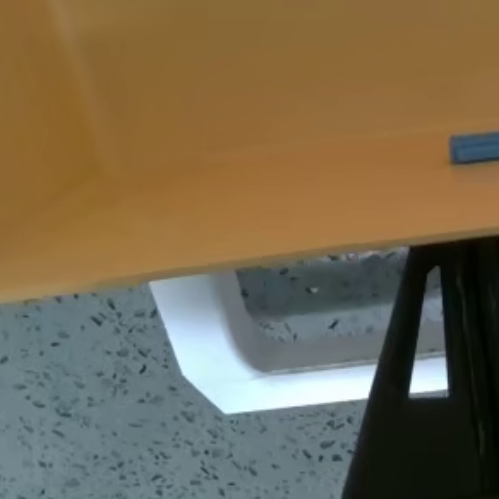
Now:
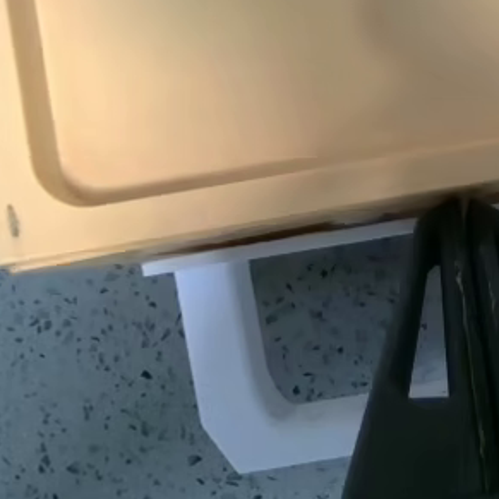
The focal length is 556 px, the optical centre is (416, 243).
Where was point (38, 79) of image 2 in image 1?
out of view
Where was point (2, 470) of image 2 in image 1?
out of view
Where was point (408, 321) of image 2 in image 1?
on the gripper
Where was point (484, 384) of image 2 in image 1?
on the gripper
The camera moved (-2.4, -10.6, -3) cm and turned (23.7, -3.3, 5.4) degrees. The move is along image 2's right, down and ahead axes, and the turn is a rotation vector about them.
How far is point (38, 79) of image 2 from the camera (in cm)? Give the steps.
In image 1: out of view, so can't triangulate
Depth ≈ 10.5 cm
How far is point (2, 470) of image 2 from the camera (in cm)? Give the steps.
In image 1: out of view, so can't triangulate
Depth ≈ 17.7 cm
